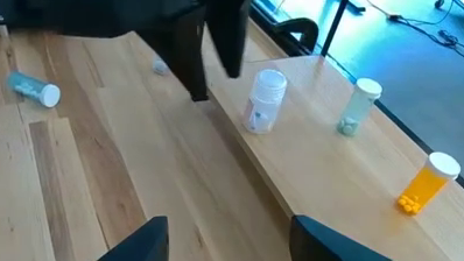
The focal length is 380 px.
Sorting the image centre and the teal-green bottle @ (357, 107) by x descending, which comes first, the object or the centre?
the object
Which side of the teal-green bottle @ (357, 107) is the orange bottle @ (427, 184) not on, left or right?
left
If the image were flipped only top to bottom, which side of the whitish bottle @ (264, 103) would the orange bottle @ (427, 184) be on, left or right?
right
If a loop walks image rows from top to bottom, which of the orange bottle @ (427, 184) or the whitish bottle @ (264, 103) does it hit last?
the orange bottle
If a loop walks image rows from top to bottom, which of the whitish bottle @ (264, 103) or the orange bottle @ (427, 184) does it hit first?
the whitish bottle
